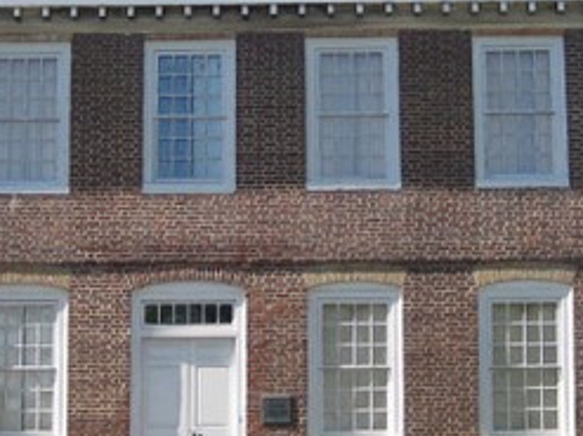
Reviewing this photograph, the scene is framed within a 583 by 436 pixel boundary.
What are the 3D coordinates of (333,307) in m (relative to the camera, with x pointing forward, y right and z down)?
(23.56, 0.53, 1.12)

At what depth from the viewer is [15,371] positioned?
2355 centimetres

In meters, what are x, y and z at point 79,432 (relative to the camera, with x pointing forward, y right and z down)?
(23.34, -2.65, 2.67)

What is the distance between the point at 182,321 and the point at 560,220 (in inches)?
192

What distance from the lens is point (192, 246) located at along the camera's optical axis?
77.1ft

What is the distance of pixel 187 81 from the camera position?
937 inches

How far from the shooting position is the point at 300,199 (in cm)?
2356

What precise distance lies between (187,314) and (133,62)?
3.29 meters

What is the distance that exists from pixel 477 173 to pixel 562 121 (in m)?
1.27

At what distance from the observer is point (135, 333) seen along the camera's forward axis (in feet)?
77.0

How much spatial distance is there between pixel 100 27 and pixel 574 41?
19.7 feet

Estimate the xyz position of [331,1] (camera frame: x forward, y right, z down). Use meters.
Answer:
(23.38, 0.50, -2.72)

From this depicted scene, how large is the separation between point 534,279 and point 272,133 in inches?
147

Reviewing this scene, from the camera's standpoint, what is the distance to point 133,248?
23488 mm

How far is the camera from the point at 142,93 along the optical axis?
77.9 feet

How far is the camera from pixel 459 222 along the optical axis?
2353 centimetres

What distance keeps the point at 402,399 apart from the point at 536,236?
263 cm

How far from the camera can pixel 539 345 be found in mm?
23567
